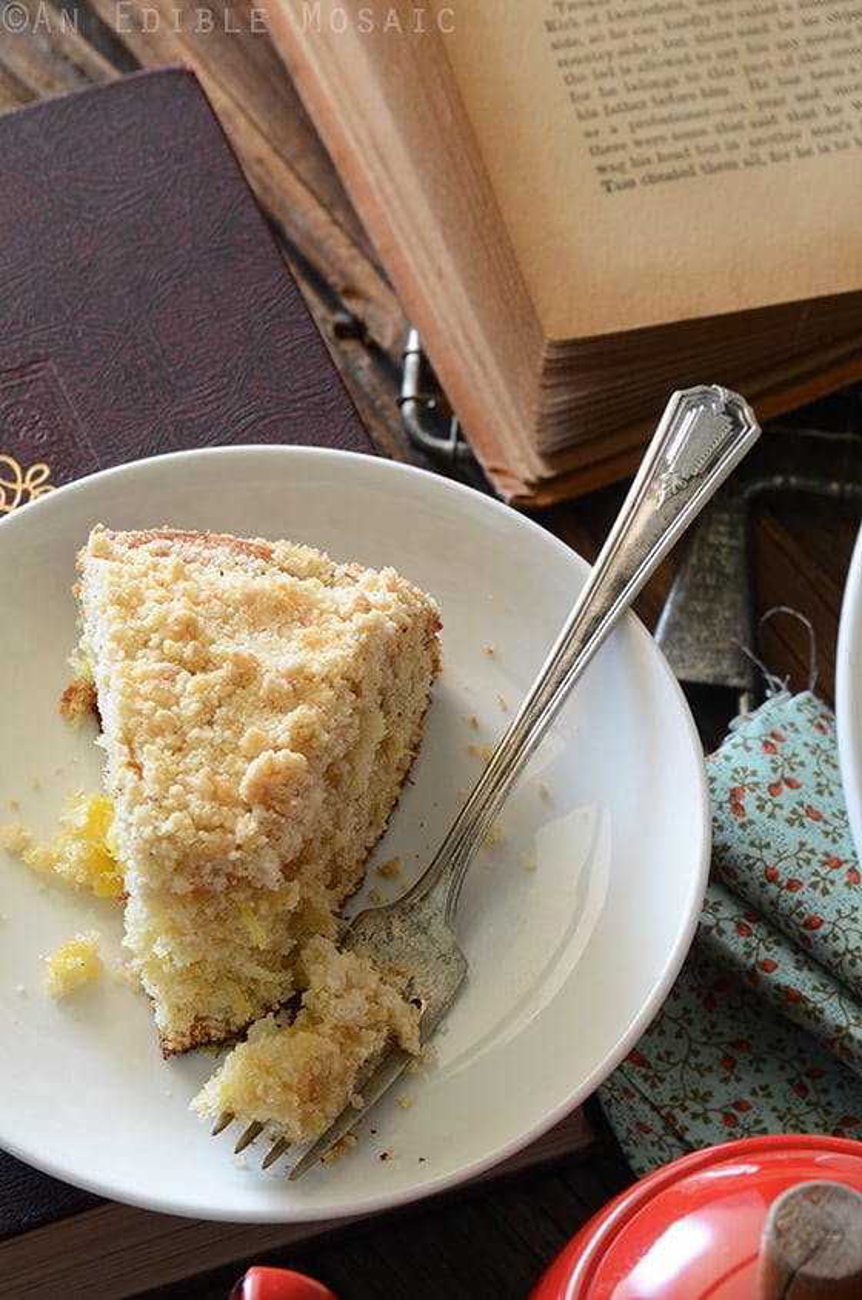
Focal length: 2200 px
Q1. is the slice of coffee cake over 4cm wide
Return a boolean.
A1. true

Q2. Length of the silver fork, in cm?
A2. 17.2cm

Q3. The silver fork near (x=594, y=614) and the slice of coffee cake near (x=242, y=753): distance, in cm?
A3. 7.8cm

